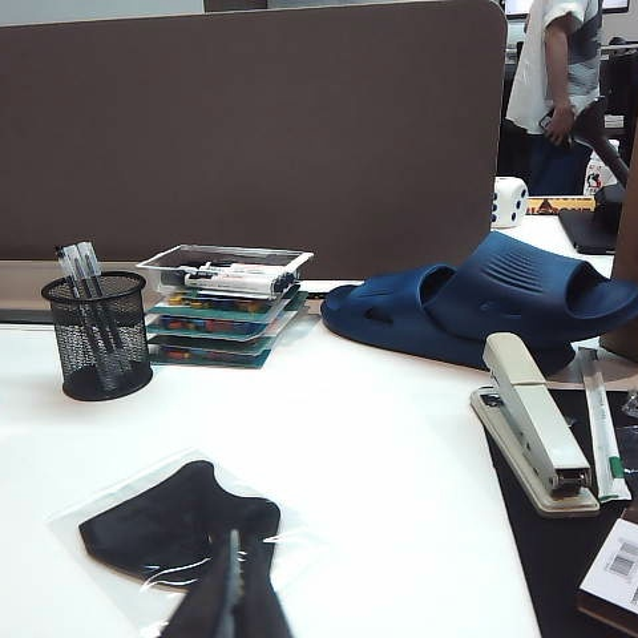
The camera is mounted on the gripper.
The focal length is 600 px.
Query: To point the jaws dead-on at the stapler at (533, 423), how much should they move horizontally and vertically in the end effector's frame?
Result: 6.4 in to the right, 7.4 in down
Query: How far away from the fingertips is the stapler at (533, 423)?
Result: ~13.8 in
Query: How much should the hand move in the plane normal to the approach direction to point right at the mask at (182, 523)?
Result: 2.6 in to the left, 9.2 in down
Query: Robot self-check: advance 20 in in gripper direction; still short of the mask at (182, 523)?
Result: no
